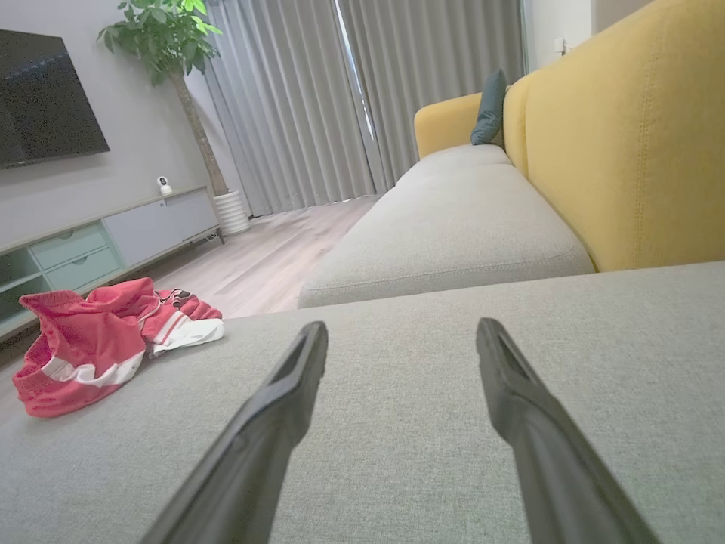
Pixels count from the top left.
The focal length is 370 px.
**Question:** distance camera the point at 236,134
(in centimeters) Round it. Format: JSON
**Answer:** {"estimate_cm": 416}

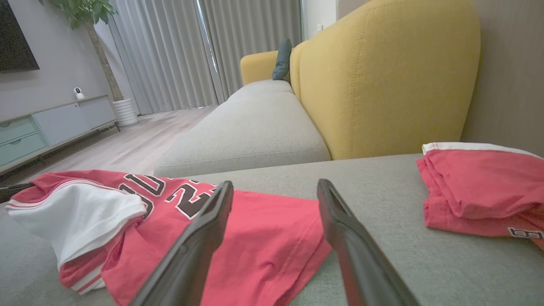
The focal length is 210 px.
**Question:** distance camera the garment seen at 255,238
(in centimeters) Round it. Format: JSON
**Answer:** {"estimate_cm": 21}

